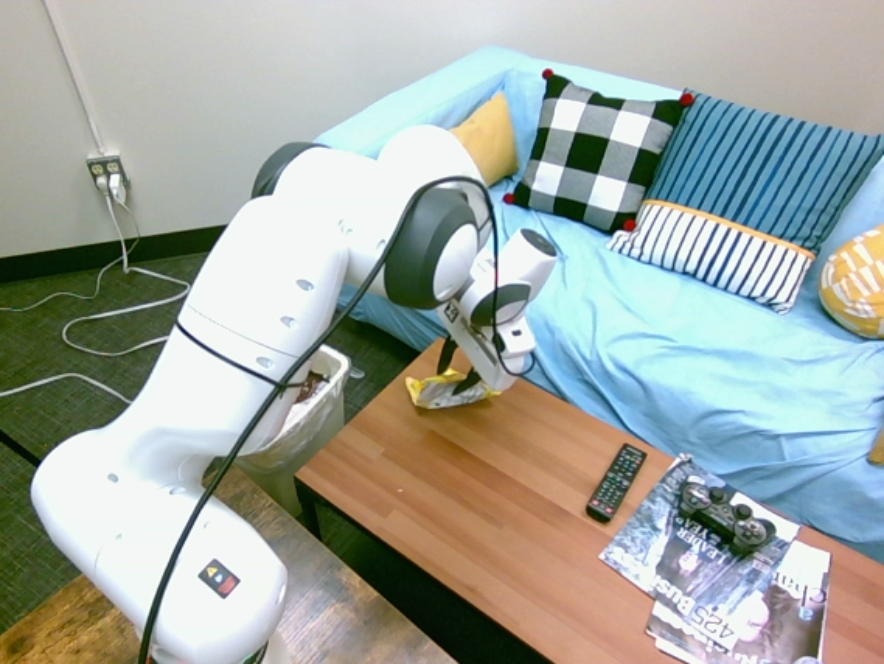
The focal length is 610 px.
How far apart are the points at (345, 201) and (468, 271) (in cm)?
11.5
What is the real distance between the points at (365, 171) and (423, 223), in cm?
7.4
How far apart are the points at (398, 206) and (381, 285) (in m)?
0.07
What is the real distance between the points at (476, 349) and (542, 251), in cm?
22.2
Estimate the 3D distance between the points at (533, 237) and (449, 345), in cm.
28.2
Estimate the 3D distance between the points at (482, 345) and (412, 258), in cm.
57.7
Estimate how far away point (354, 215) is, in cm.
49.2
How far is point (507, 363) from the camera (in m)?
0.98
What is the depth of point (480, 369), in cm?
104.2
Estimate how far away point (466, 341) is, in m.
1.06
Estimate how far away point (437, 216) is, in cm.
47.6
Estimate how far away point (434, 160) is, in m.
0.56
